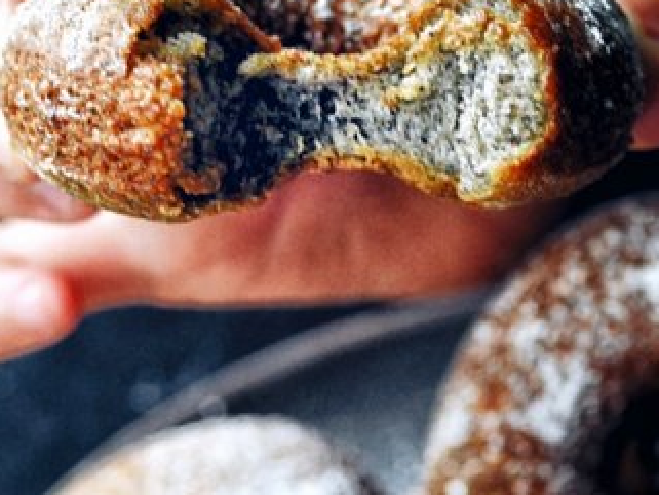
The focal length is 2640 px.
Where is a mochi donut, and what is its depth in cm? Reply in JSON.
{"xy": [317, 66], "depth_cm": 32.3}
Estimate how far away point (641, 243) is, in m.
0.433
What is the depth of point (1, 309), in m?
0.453
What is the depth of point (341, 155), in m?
0.328
